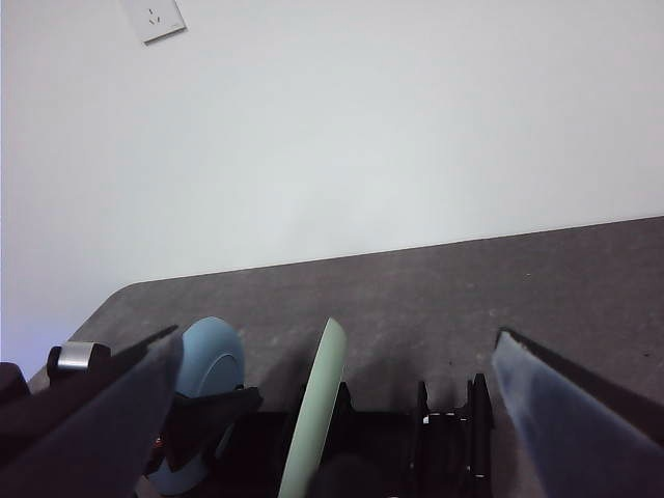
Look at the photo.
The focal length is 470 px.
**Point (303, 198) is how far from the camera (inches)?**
34.9 in

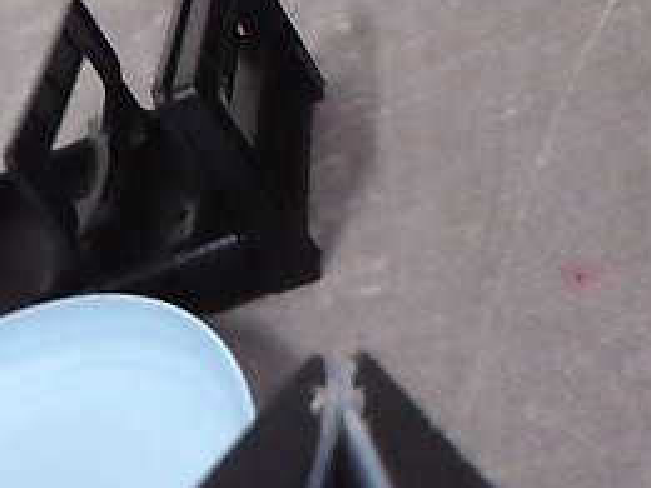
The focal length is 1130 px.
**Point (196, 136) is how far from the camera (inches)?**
12.9 in

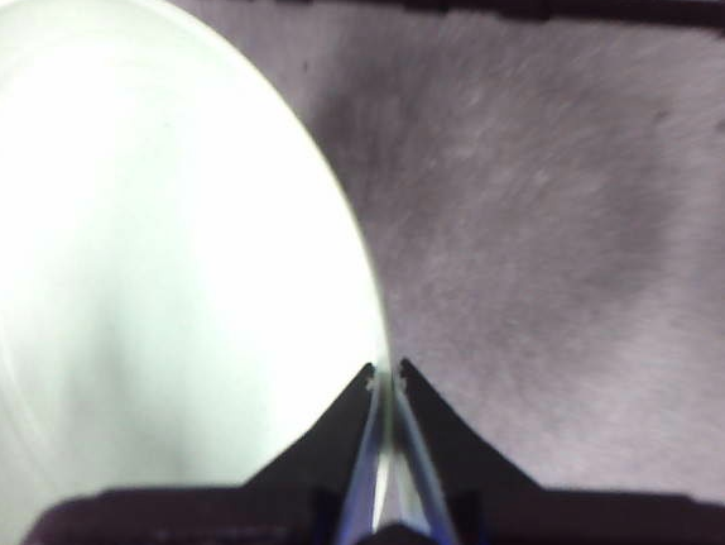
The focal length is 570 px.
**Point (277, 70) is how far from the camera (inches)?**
13.6 in

